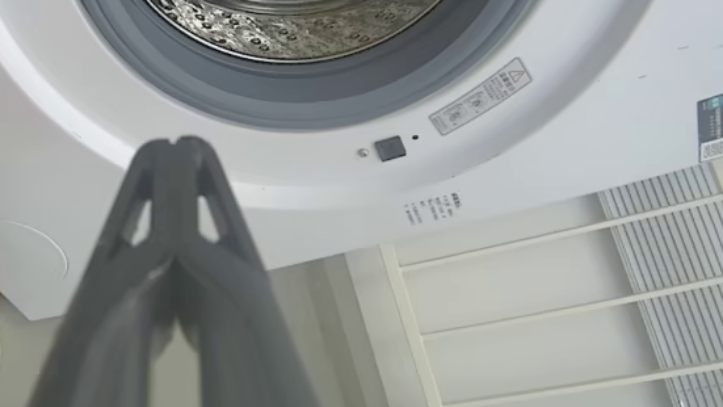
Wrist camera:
[request] Please tell me the depth of the spot at <459, 208> as seen from the camera.
Options: 60.6 cm | 27.7 cm
[reply] 60.6 cm
[request] I'm trying to figure out if the spot at <328, 285> or the spot at <702, 75> is closer to the camera. Which?
Options: the spot at <702, 75> | the spot at <328, 285>
[reply] the spot at <702, 75>
[request] Is the spot at <578, 364> nearer the camera than the spot at <75, 204>, or is it the reverse?
Options: the spot at <75, 204> | the spot at <578, 364>
[reply] the spot at <75, 204>
[request] Find the real distance, not the image one, between the spot at <328, 285> and the spot at <690, 87>.
Options: 155.8 cm | 73.9 cm
[reply] 155.8 cm
[request] From the viewpoint of this shot, is the spot at <377, 57> under 90 cm away?
Options: Yes | No
[reply] Yes
[request] Need depth of the spot at <690, 87> from the camera.
Options: 53.7 cm | 113.5 cm
[reply] 53.7 cm
